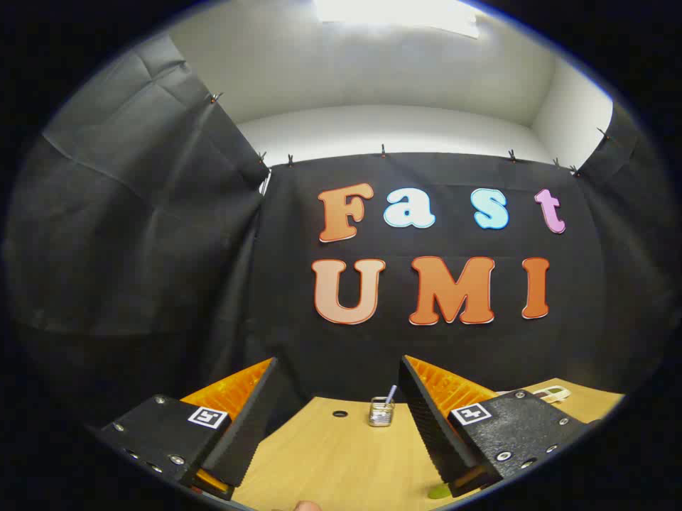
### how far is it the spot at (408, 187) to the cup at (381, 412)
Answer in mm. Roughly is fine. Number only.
1137

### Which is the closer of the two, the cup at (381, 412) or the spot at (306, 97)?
cup at (381, 412)

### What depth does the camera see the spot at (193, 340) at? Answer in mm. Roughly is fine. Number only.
655

